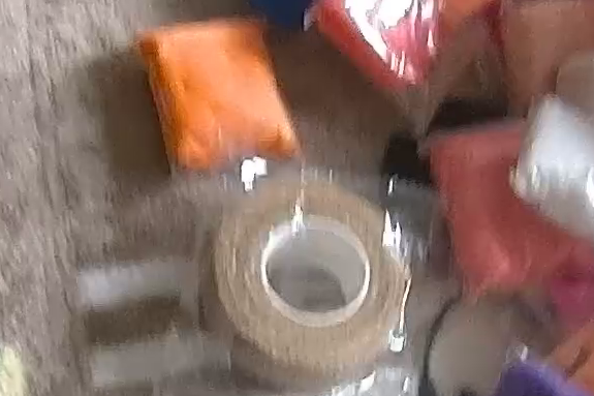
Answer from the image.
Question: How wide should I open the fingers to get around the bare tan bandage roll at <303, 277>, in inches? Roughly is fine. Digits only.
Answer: 2

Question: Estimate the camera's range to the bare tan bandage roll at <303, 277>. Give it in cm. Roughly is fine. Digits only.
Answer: 20

